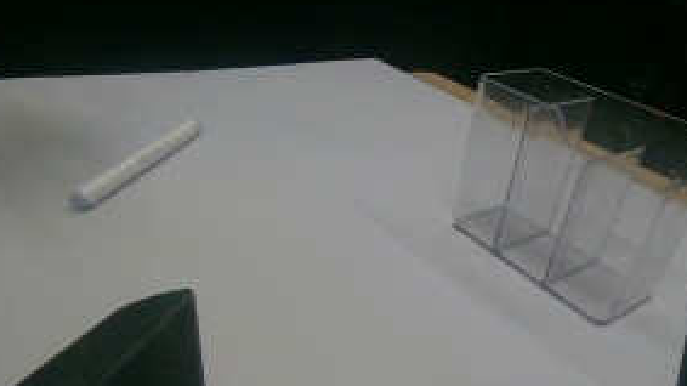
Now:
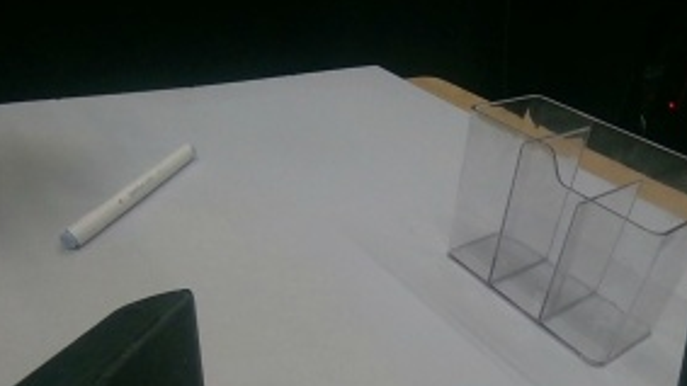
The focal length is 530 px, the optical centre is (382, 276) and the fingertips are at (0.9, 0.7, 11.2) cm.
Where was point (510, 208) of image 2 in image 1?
[514, 184]
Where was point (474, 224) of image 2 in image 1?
[478, 198]
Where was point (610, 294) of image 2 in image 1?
[611, 264]
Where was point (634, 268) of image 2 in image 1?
[633, 241]
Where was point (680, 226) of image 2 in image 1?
[682, 184]
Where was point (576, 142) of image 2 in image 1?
[581, 110]
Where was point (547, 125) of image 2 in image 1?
[551, 98]
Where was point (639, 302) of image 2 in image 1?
[639, 270]
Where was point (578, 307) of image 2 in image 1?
[581, 273]
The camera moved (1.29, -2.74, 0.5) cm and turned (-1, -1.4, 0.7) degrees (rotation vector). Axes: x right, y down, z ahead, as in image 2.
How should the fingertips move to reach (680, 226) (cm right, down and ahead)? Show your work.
Same point in image 1: (682, 184)
Lens distortion: small
Without the rotation = (682, 184) rotated by (1, 1.4, -0.7) degrees = (699, 169)
Shift in y = 169 − 226 = -57 px
Pixels from centre = 169 − 276 = -107 px
Depth = (focal length × move down − pixels from centre × move ahead) / shift = (530 × (-2.74) − (-107) × 0.5) / (-57) = (-1452.2 − (-53.5)) / (-57) = -1398.7 / (-57) = 24.5 cm
Right of the camera ≈ 13.9 cm
Down from the camera ≈ -2.3 cm
From the fingertips = (right, down, depth) − fingertips = (13.9, -2.3, 24.5) − (0.9, 0.7, 11.2) = (13.0, -3.0, 13.3) cm
Between the fingers? no
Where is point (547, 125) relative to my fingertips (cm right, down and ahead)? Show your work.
Same point in image 1: (551, 98)
Lens distortion: small
Without the rotation = (551, 98) rotated by (1, 1.4, -0.7) degrees = (564, 84)
Shift in y = 84 − 125 = -41 px
Pixels from centre = 84 − 276 = -192 px
Depth = (focal length × move down − pixels from centre × move ahead) / shift = (530 × (-2.74) − (-192) × 0.5) / (-41) = (-1452.2 − (-96)) / (-41) = -1356.2 / (-41) = 33.1 cm
Right of the camera = (x − centre x) × depth / focal length = (547 − 382) × 33.1 / 530 = 10.3 cm
Down from the camera = (y − centre y) × depth / focal length = (125 − 276) × 33.1 / 530 = -9.4 cm
From the fingertips = (right, down, depth) − fingertips = (10.3, -9.4, 33.1) − (0.9, 0.7, 11.2) = (9.4, -10.1, 21.9) cm
Between the fingers? no
